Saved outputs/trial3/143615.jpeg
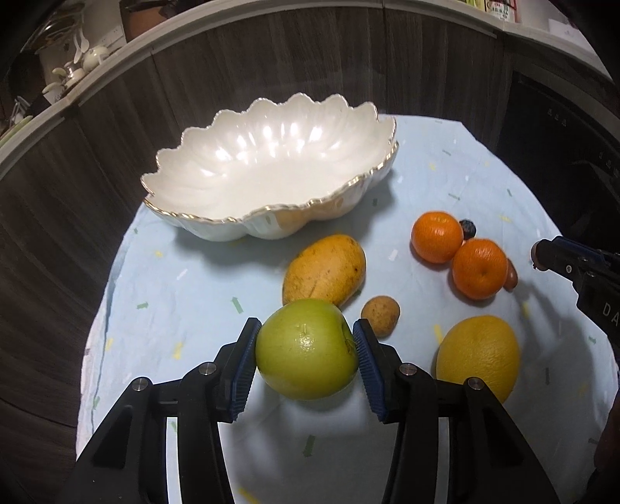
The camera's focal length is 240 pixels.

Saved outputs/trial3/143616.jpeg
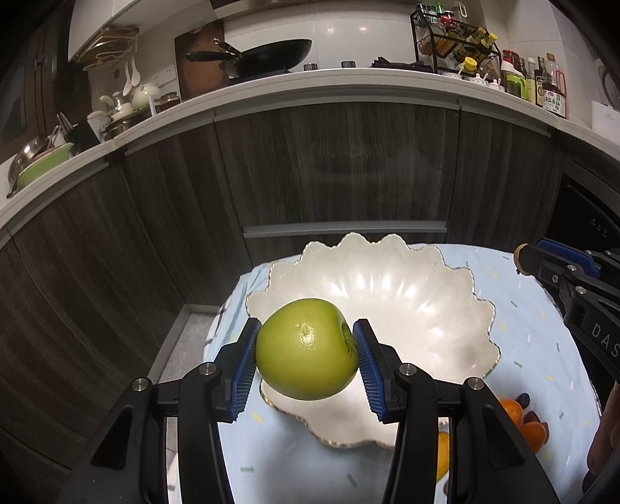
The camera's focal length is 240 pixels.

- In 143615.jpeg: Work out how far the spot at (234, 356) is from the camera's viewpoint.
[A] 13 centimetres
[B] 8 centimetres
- [B]
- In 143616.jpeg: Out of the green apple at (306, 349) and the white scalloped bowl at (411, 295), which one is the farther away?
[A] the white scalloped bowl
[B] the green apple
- [A]
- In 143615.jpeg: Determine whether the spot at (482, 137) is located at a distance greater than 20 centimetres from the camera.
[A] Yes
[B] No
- [A]
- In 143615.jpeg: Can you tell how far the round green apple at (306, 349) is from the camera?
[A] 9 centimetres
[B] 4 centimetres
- [A]
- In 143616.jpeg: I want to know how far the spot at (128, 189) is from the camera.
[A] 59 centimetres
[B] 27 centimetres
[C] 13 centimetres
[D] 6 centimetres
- [A]
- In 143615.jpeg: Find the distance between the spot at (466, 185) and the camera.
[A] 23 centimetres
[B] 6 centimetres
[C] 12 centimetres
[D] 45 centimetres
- [A]
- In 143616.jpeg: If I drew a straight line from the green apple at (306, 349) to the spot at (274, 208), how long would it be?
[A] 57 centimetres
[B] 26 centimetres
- [A]
